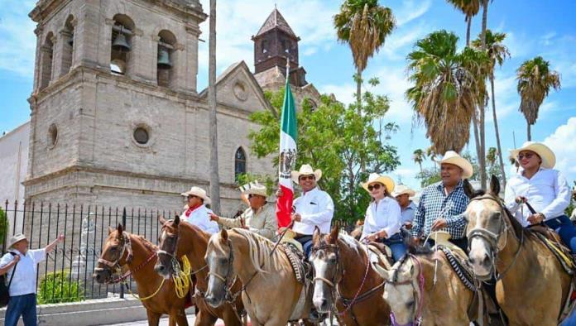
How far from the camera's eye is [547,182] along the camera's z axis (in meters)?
5.53

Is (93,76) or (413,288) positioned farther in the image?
(93,76)

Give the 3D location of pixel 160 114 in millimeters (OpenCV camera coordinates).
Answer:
(-6583, -2493, 24641)

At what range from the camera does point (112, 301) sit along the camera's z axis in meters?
11.6

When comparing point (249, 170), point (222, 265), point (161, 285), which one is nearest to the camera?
point (222, 265)

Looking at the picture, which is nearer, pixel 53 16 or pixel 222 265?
pixel 222 265

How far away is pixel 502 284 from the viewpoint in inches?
195

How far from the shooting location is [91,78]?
2216 cm

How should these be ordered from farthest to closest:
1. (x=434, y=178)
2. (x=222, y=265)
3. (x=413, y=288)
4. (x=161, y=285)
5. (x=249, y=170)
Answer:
(x=434, y=178), (x=249, y=170), (x=161, y=285), (x=222, y=265), (x=413, y=288)

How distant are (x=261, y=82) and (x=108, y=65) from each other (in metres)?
15.1

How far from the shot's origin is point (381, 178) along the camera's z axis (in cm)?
712

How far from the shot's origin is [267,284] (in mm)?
5867

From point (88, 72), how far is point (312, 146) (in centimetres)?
1126

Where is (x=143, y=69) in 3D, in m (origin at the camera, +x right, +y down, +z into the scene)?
(-7.27, -4.69, 24.09)

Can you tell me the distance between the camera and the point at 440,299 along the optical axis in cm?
485

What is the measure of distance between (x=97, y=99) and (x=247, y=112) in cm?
925

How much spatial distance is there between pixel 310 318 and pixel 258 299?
3.41 ft

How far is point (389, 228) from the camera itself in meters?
6.57

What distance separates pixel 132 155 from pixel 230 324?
58.6ft

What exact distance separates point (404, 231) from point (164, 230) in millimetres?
3272

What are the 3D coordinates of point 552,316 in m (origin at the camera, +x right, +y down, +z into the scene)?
(2.63, 1.53, 4.76)

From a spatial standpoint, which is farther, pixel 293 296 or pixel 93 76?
pixel 93 76

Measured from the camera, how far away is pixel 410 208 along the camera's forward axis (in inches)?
335
